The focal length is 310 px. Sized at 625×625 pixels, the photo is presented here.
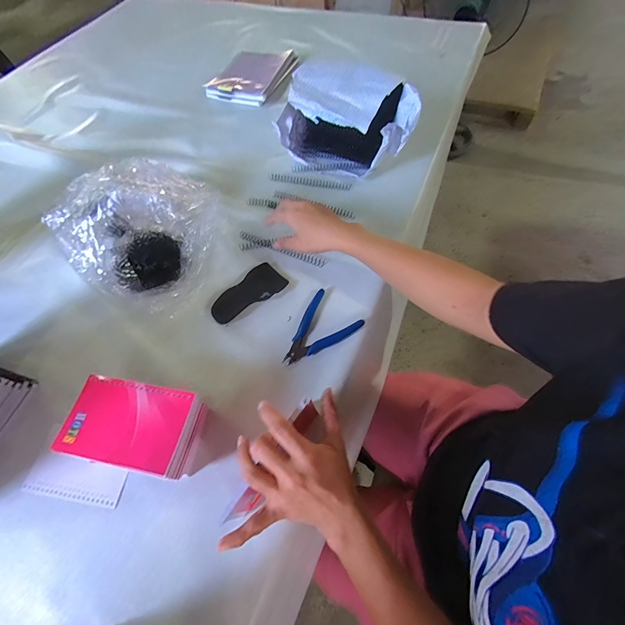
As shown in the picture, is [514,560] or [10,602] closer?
[514,560]

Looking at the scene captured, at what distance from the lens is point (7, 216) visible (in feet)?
2.169

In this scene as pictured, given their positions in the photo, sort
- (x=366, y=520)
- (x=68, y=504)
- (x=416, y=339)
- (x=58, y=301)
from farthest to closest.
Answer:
(x=416, y=339)
(x=58, y=301)
(x=68, y=504)
(x=366, y=520)

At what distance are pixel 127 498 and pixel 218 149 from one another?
643 millimetres

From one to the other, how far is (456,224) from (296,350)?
1.368 m

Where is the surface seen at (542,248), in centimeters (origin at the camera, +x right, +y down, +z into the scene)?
(101.2, -28.3, 136.0)

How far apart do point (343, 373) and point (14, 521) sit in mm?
428

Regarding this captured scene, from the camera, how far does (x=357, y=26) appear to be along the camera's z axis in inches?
30.97

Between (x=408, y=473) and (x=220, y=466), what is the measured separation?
0.307 meters

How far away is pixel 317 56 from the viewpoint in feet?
2.763

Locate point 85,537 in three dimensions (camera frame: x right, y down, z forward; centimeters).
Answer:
(-25.6, 25.4, 34.9)

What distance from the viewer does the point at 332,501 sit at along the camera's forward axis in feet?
0.966

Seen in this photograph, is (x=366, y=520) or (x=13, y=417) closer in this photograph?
(x=366, y=520)

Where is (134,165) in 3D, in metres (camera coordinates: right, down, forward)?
(-0.279, -0.231, 0.485)

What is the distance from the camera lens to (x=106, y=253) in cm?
46.9

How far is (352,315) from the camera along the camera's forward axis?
0.447 m

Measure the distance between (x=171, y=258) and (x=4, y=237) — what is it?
17.37 inches

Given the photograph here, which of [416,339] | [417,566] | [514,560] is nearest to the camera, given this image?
[514,560]

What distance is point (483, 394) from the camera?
1.653ft

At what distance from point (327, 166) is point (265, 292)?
11.72 inches

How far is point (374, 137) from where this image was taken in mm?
555

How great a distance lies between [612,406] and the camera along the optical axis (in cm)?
21.3

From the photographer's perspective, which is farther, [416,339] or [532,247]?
[532,247]
